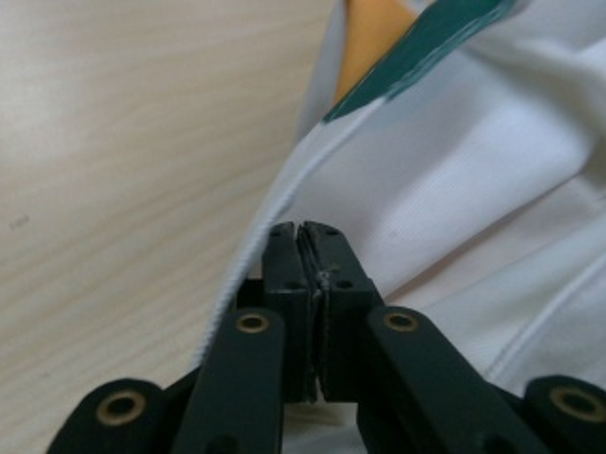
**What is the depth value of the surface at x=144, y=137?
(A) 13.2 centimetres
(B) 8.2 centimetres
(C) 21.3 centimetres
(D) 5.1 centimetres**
C

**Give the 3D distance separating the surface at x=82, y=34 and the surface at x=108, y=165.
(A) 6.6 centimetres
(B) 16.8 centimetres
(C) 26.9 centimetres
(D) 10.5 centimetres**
D

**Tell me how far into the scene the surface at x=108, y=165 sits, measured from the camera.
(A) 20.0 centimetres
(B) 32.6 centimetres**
A

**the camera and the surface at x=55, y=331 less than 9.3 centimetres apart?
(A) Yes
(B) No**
B

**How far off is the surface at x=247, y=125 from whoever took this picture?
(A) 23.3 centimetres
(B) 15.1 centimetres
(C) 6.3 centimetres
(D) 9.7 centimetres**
A

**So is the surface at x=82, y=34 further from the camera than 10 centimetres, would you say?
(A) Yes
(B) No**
A

